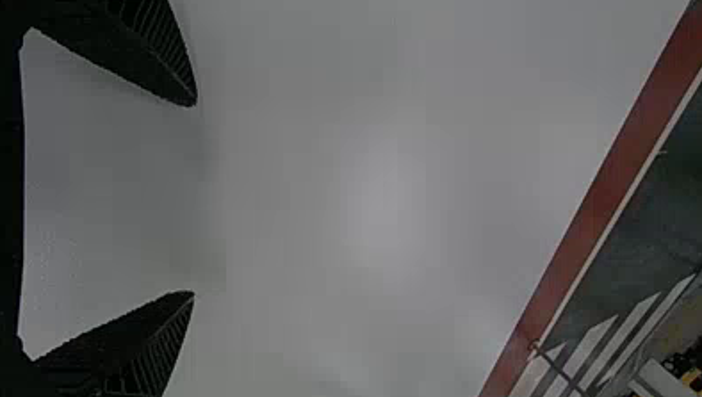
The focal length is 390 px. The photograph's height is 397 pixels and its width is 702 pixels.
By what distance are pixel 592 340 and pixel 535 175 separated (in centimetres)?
467.4

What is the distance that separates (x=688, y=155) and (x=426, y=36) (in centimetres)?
341.6

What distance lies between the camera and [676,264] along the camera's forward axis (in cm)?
412.7

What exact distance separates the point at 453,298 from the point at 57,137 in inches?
14.16

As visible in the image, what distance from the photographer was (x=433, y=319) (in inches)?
16.12

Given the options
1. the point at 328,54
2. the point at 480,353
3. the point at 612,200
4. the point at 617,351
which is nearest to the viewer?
the point at 328,54

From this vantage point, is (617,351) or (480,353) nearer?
(480,353)

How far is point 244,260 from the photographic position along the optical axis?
244mm

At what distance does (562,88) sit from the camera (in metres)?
0.304

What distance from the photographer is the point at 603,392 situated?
589.5 centimetres

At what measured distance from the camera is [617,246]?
2945 millimetres

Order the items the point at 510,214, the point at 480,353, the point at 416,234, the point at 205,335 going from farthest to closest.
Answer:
the point at 480,353
the point at 510,214
the point at 416,234
the point at 205,335

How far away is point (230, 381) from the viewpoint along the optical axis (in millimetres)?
302

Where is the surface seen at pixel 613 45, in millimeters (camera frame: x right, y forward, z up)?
(211, 307, 123)

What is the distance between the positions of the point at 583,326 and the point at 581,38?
4142mm

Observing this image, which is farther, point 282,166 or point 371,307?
point 371,307

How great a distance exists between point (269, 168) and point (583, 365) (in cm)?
543.5

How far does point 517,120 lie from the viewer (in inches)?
11.78

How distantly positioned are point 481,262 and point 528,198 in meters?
0.078

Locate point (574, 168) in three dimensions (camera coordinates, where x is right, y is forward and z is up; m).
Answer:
(0.222, 0.382, 0.030)

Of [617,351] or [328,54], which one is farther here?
[617,351]

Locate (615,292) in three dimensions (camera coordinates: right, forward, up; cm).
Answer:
(245.0, 357.4, -87.6)

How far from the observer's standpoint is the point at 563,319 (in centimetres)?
325.7
